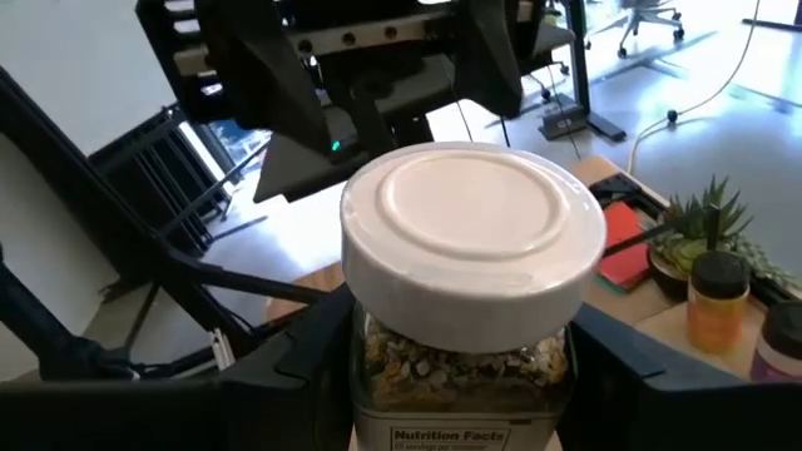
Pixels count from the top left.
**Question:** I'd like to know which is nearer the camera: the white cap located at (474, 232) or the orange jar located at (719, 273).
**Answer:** It's the white cap.

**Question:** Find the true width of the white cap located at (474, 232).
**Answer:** About 4.1 cm across.

